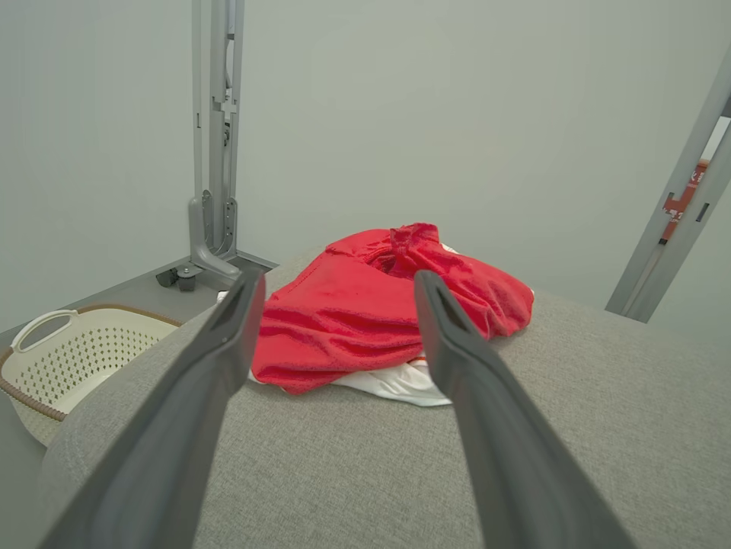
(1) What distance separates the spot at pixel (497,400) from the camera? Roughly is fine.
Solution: about 7 cm
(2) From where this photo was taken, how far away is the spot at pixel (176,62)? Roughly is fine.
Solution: about 77 cm
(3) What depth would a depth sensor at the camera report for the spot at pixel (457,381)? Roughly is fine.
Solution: about 8 cm
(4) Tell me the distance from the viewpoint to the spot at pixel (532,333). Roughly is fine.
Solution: about 41 cm
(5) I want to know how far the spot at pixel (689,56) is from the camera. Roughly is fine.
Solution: about 62 cm
